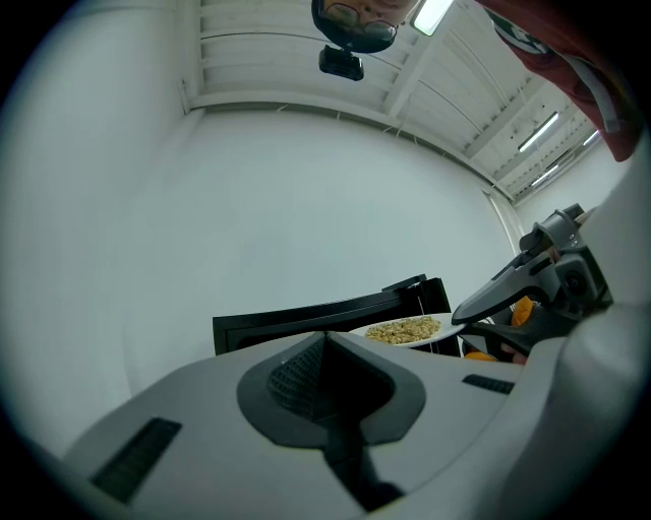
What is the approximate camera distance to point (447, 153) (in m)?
1.399

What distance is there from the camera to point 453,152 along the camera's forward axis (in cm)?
137.9

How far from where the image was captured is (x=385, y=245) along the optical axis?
81.0 cm

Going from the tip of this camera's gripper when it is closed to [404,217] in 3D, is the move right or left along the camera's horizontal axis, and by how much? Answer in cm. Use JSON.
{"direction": "right", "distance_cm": 49.5}

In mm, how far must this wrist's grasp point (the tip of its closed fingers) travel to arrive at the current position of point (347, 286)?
585

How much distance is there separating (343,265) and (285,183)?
565 millimetres

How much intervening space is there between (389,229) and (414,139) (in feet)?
4.580

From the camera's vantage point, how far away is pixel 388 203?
0.931 m

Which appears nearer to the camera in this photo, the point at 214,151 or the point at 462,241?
the point at 214,151

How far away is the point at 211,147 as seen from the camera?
0.771 meters

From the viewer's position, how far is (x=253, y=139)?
34.78 inches

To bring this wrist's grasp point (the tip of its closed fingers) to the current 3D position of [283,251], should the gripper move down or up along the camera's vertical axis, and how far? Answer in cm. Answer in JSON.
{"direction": "up", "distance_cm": 9.0}

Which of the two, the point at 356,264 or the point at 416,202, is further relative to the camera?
the point at 416,202

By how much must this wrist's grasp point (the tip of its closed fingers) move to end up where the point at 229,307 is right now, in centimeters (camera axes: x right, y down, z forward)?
(-39.8, 13.8, 42.8)

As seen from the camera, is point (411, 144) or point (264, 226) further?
point (411, 144)

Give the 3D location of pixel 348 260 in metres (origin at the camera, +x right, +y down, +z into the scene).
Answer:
(0.101, 0.005, 0.729)

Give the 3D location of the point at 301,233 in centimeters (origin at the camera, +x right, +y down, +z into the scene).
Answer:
(-12.3, -12.7, 72.2)

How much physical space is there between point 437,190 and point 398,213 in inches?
27.78

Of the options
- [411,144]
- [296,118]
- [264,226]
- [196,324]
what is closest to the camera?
[196,324]

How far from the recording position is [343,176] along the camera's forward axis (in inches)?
36.55

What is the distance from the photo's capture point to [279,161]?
2.797ft

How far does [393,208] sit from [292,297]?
0.813 meters

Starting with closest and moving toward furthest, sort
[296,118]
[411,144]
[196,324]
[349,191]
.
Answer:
1. [196,324]
2. [349,191]
3. [296,118]
4. [411,144]

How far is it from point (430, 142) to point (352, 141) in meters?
1.045

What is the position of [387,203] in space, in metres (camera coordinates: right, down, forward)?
(0.389, -0.365, 0.929)

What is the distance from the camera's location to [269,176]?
2.612 ft

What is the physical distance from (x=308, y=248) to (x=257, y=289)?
28.9 cm
